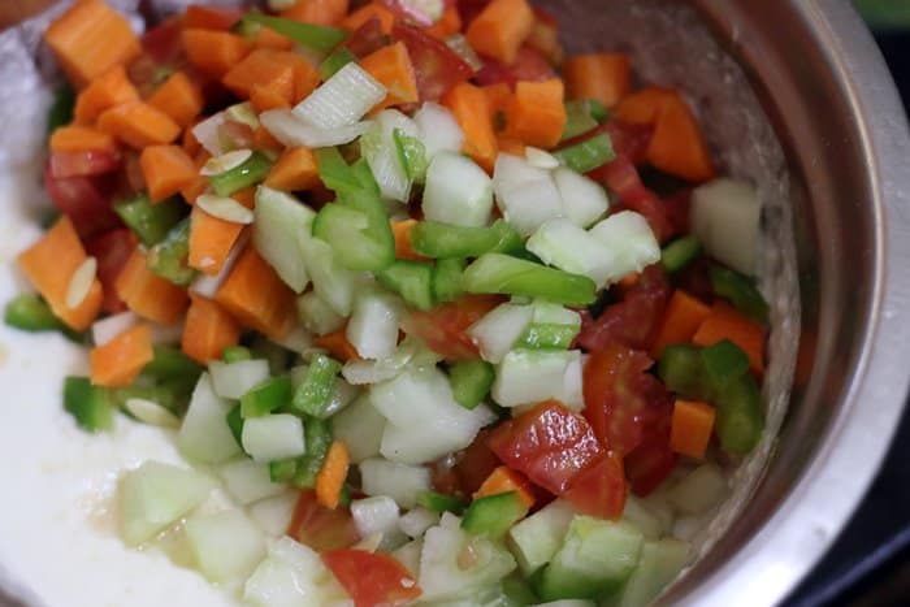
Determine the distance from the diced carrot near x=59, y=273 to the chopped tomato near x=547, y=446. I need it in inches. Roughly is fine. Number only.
4
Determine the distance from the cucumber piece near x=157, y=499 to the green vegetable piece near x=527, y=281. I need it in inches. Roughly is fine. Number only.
3
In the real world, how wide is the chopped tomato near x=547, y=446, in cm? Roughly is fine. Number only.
2
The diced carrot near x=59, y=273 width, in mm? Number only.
11
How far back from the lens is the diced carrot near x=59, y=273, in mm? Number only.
291
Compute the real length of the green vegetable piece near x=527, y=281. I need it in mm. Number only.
21
